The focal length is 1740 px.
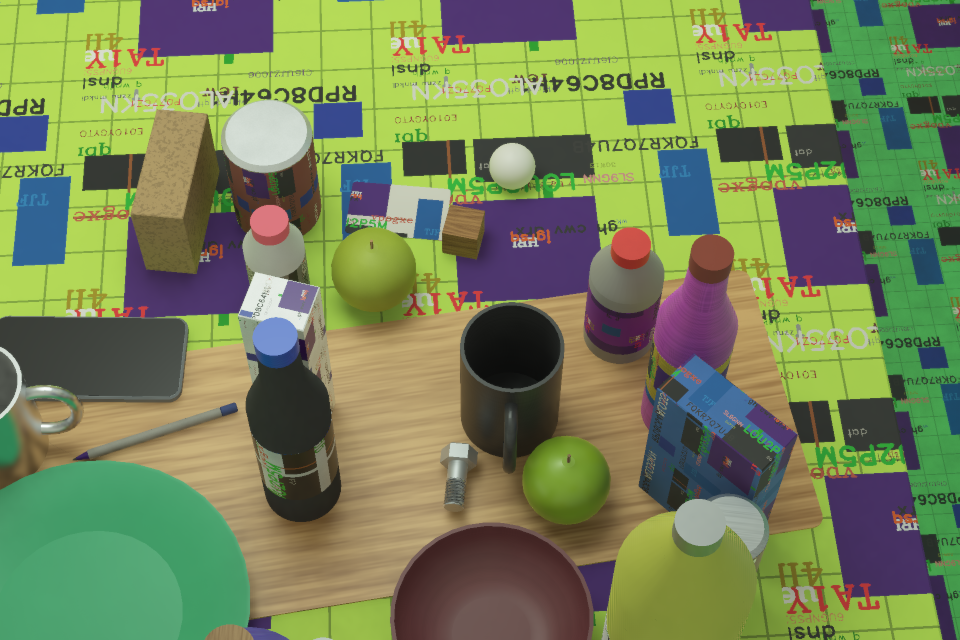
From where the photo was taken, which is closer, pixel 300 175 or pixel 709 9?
pixel 300 175

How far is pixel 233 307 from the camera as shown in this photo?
1.450 meters

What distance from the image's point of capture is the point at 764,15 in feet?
5.313

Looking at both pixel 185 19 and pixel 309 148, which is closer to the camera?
pixel 309 148

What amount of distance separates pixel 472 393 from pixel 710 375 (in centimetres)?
18.8

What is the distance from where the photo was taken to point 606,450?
1.381 m

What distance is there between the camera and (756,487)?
121.6 centimetres

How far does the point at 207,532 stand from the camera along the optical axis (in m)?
1.325

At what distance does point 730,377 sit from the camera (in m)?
1.416

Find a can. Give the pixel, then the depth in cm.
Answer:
(272,162), 139.2 cm

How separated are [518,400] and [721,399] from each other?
15.9cm

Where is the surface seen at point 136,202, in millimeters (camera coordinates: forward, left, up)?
(1404, 277, 95)

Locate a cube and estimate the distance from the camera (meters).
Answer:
(463, 231), 1.455 meters

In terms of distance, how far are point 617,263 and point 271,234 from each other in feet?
0.885

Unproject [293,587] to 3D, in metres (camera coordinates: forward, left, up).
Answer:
(1.319, 0.141, -0.203)

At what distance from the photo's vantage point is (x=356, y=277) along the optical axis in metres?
1.399

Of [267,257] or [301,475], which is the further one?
[267,257]

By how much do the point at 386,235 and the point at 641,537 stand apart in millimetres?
437

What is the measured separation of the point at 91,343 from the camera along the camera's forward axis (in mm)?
1420
